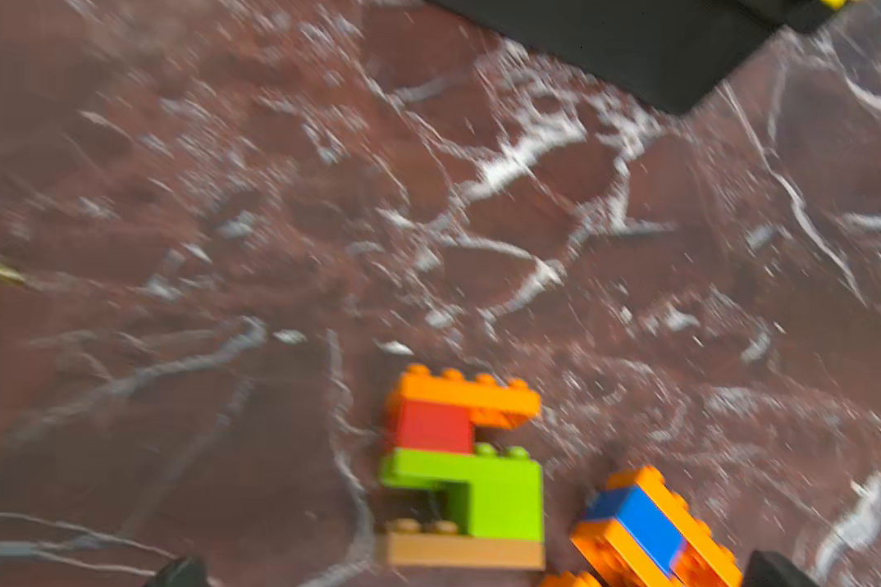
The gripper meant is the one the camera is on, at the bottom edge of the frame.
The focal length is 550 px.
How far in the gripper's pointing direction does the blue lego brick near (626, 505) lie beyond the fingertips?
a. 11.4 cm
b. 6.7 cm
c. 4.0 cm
a.
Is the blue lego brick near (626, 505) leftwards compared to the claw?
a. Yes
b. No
b.
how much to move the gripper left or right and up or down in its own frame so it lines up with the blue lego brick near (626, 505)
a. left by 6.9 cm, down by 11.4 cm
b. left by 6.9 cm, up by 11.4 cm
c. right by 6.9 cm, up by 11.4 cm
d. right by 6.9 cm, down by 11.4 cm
d.
